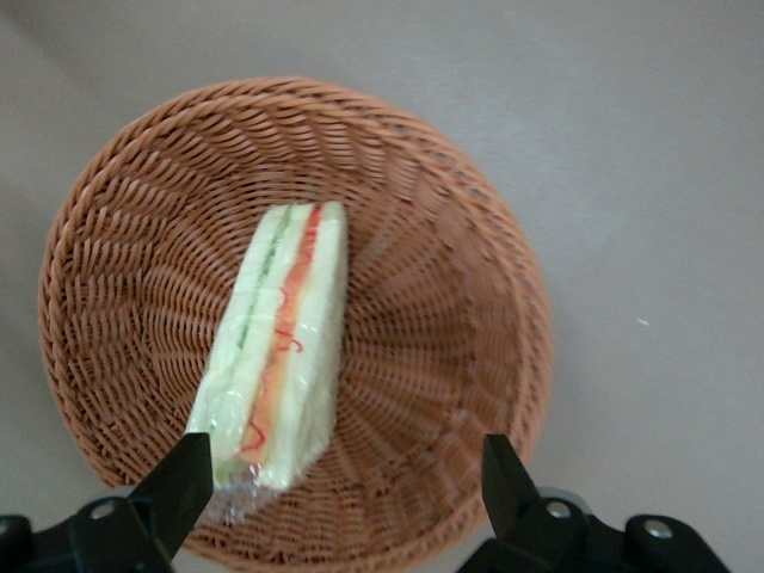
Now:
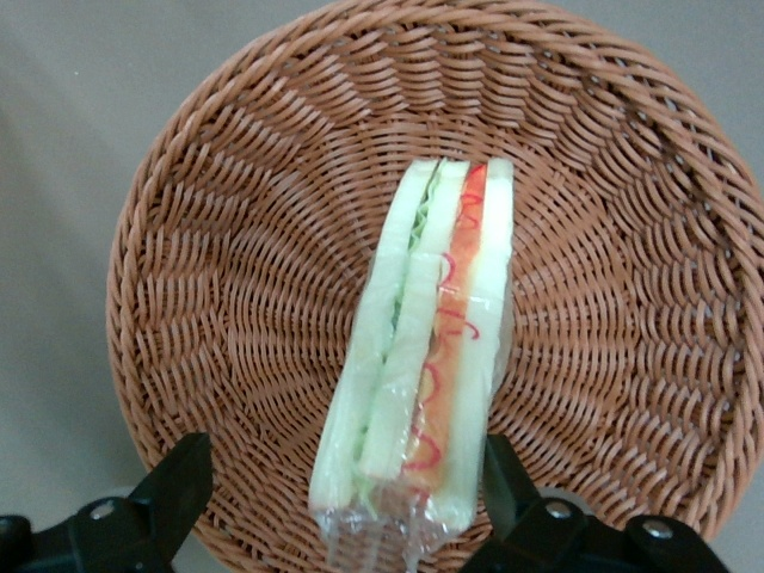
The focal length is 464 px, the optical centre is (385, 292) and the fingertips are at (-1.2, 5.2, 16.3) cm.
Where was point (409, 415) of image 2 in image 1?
[244, 413]
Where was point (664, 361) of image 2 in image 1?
[487, 347]
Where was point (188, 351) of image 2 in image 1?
[117, 371]
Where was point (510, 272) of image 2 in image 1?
[337, 295]
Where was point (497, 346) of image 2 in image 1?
[317, 355]
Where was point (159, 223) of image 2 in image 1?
[75, 273]
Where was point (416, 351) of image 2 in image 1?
[253, 364]
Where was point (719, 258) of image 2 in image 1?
[498, 269]
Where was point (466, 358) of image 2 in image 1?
[290, 367]
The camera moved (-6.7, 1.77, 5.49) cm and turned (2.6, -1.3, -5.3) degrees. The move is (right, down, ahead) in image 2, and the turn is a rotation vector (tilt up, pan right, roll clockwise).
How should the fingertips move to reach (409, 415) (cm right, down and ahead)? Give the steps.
Same point in image 1: (244, 413)
Lens distortion: small
Without the rotation = (244, 413) rotated by (-2.6, 1.3, 5.3) degrees = (242, 422)
Shift in x = 242 - 409 = -167 px
Pixels from centre = 242 - 385 = -143 px
Depth = (focal length * move right - pixels from centre * move ahead) / shift = (464 * (-6.7) - (-143) * 5.49) / (-167) = (-3108.8 - (-785.07)) / (-167) = -2323.73 / (-167) = 13.9 cm
Right of the camera = (x - centre x) * depth / focal length = (409 - 385) * 13.9 / 464 = 0.7 cm
Down from the camera = (y - centre y) * depth / focal length = (415 - 292) * 13.9 / 464 = 3.7 cm
Offset = (right, down, depth) - fingertips = (0.7, 3.7, 13.9) - (-1.2, 5.2, 16.3) = (1.9, -1.5, -2.4) cm
Would the fingertips close on that exact spot? no
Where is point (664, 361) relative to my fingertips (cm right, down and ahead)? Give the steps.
Same point in image 1: (487, 347)
Lens distortion: small
Without the rotation = (487, 347) rotated by (-2.6, 1.3, 5.3) degrees = (492, 379)
Shift in x = 492 - 664 = -172 px
Pixels from centre = 492 - 385 = 107 px
Depth = (focal length * move right - pixels from centre * move ahead) / shift = (464 * (-6.7) - 107 * 5.49) / (-172) = (-3108.8 - 587.43) / (-172) = -3696.23 / (-172) = 21.5 cm
Right of the camera = (x - centre x) * depth / focal length = (664 - 385) * 21.5 / 464 = 12.9 cm
Down from the camera = (y - centre y) * depth / focal length = (361 - 292) * 21.5 / 464 = 3.2 cm
Offset = (right, down, depth) - fingertips = (12.9, 3.2, 21.5) - (-1.2, 5.2, 16.3) = (14.1, -2.0, 5.2) cm
Would the fingertips close on that exact spot? no
